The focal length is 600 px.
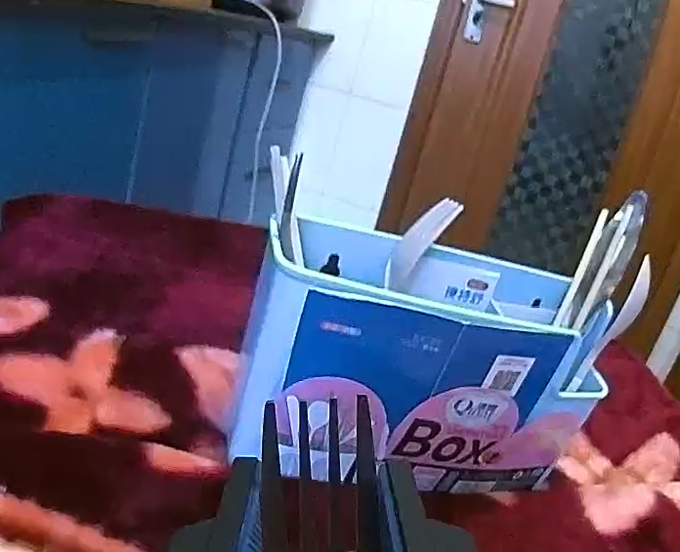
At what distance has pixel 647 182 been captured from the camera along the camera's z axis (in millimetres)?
1438

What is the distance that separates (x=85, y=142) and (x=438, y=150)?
0.993m

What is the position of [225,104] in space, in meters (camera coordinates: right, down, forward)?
(-0.235, -0.358, 1.199)

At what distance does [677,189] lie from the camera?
1.415 meters

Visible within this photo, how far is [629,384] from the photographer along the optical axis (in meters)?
0.471

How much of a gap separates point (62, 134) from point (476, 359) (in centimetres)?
71.2

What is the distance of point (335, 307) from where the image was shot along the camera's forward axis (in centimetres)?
23.5

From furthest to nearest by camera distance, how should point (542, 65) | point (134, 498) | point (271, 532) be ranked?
1. point (542, 65)
2. point (134, 498)
3. point (271, 532)

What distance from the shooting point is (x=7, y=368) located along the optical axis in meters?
0.297

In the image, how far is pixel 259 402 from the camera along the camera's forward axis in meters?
0.267

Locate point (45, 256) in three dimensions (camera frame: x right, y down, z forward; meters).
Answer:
(-0.221, -0.017, 0.415)

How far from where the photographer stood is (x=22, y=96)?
2.144 ft

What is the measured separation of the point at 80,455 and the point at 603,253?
0.296 meters

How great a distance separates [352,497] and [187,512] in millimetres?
149

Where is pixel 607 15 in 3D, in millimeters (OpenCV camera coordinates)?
(683, -679, 1337)

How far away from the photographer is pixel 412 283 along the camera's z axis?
309mm

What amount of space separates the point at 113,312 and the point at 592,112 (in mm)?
1402

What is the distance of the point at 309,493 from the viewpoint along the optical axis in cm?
11.7

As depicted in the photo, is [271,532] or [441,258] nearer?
[271,532]

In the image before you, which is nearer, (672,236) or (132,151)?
(132,151)

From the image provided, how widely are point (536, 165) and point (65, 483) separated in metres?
1.481

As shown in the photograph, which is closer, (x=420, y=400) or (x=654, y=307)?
(x=420, y=400)

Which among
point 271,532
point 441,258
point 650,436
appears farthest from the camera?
point 650,436
